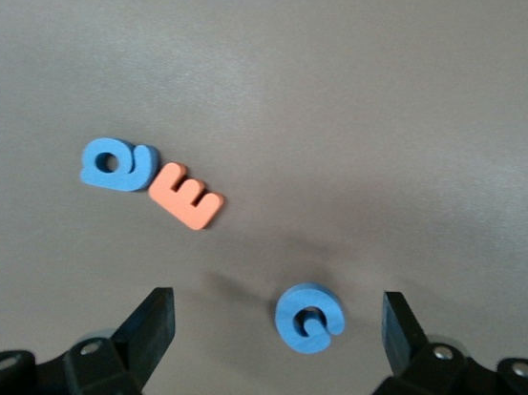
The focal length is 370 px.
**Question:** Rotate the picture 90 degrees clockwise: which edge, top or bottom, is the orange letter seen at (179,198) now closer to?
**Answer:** top

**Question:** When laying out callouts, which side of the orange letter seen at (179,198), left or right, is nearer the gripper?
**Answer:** right

